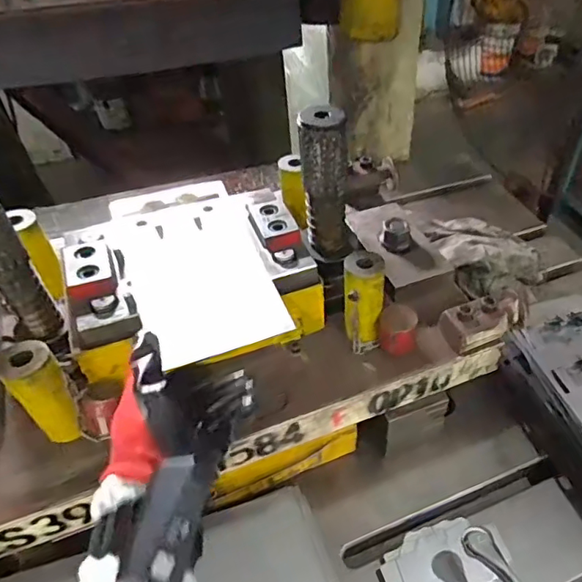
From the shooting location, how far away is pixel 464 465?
1.891 feet

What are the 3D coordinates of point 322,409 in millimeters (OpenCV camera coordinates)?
(34, 118, 510)

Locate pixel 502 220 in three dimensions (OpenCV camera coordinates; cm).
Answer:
(39.9, -13.0, 95.1)

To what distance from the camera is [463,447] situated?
1.935 ft

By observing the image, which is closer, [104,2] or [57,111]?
[104,2]

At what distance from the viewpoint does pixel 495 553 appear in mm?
415

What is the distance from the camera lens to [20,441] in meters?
0.509

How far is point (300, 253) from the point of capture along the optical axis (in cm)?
54.8

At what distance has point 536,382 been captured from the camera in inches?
23.34

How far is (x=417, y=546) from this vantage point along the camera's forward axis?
0.502 meters

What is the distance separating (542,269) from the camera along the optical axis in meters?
0.827

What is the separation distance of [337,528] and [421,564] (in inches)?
4.15

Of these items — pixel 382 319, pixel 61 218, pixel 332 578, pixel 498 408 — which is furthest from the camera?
pixel 61 218

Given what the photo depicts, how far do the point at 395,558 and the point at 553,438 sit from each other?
0.787 ft

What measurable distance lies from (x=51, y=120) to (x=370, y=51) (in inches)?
59.38

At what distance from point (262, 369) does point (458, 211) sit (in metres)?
0.628

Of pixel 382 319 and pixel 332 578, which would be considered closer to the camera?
pixel 332 578

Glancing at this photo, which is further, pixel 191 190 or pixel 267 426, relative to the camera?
pixel 191 190

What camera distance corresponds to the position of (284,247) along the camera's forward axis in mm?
549

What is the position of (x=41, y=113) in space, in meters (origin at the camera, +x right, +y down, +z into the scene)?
(-0.835, -0.595, 2.068)

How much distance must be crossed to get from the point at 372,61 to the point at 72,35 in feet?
2.276

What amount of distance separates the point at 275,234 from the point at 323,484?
11.13 inches

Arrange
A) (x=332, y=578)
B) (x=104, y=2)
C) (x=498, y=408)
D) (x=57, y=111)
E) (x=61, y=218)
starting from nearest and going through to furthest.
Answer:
(x=104, y=2) < (x=332, y=578) < (x=498, y=408) < (x=61, y=218) < (x=57, y=111)
